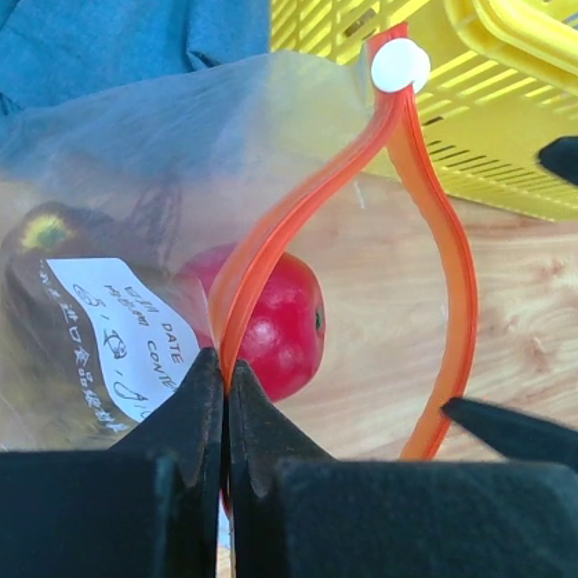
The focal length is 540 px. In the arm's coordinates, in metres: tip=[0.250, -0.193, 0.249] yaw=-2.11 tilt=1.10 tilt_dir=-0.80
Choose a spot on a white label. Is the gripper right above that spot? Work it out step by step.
White label: pixel (146, 345)
Where the gripper would land: (68, 379)
Gap right in the picture ≈ -0.012 m (measured in the arm's xy plane; from this camera angle, the point appears right of the landing spot)
Gap up in the picture ≈ 0.008 m
Picture right, in the arm's axes = (cos(yaw), sin(yaw)) = (cos(-2.11), sin(-2.11)) = (-0.513, -0.858)
Picture up, in the arm's axes = (-sin(yaw), cos(yaw)) = (0.858, -0.513)
Move = gap right × picture right + gap up × picture up = -0.012 × (-0.513, -0.858) + 0.008 × (0.858, -0.513) = (0.013, 0.006) m
Target = tip + move = (0.250, -0.193) + (0.013, 0.006) = (0.263, -0.187) m
Length of the move = √(0.013² + 0.006²) = 0.014 m
Lined up (within 0.02 m)? 0.014 < 0.02, so yes
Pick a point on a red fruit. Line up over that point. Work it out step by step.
Red fruit: pixel (282, 345)
Where the gripper would land: (68, 379)
Gap right in the picture ≈ 0.049 m
Gap up in the picture ≈ 0.013 m
Picture right, in the arm's axes = (cos(yaw), sin(yaw)) = (cos(-2.11), sin(-2.11)) = (-0.513, -0.858)
Picture up, in the arm's axes = (-sin(yaw), cos(yaw)) = (0.858, -0.513)
Move = gap right × picture right + gap up × picture up = 0.049 × (-0.513, -0.858) + 0.013 × (0.858, -0.513) = (-0.014, -0.049) m
Target = tip + move = (0.250, -0.193) + (-0.014, -0.049) = (0.236, -0.242) m
Length of the move = √((-0.014)² + (-0.049)²) = 0.051 m
Lined up already (within 0.02 m)? 0.051 ≥ 0.02, so no
